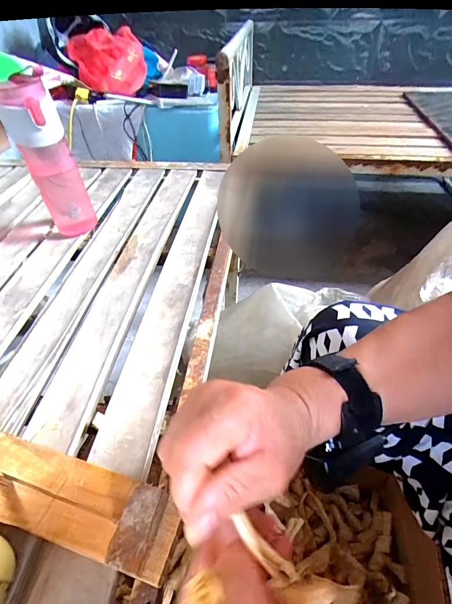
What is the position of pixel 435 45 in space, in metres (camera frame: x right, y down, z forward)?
(0.923, -1.130, 1.506)

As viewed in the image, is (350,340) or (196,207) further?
(196,207)

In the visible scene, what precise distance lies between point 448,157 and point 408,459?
847 mm

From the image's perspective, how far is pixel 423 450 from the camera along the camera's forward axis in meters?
0.322

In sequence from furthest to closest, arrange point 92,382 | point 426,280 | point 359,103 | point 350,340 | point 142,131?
point 359,103 > point 142,131 > point 426,280 > point 92,382 > point 350,340

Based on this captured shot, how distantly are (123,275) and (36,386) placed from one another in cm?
18.8

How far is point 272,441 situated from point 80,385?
259mm

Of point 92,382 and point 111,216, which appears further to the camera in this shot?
point 111,216

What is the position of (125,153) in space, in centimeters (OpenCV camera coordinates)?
(-33.8, -49.8, 114.7)

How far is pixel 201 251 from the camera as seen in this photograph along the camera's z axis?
1.760ft

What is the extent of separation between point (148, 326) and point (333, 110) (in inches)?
44.32

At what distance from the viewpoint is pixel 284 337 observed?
0.566m

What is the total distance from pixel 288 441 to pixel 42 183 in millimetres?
508

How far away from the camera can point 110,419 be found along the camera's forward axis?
13.85 inches

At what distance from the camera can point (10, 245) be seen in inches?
22.05

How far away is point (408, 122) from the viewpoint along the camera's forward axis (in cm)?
103.5

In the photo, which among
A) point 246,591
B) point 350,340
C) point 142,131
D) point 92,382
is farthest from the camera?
point 142,131

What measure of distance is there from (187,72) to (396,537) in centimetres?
126.4

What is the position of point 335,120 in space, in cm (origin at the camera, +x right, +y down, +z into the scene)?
(35.4, -58.8, 110.6)

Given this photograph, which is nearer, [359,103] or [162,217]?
[162,217]

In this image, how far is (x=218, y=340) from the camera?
0.660 meters

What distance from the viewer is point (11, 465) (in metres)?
0.230

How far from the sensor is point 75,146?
1.186 metres
